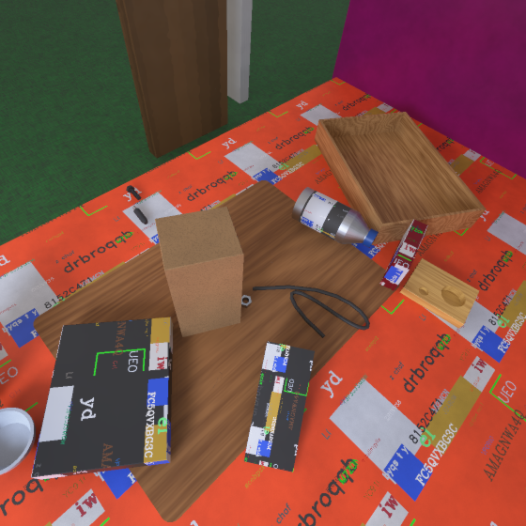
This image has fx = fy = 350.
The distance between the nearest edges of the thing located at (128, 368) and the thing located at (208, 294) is 9 mm.
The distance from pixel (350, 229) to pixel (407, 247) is 88 mm.
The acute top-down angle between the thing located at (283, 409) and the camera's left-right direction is 79 deg.
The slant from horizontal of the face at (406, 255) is 0 deg.
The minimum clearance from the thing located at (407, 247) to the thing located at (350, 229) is 39 mm.
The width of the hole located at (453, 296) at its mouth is 37 mm.
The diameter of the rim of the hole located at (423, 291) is 15 mm.
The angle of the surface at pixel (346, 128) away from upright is 0 deg.
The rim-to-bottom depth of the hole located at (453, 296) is 13 mm.
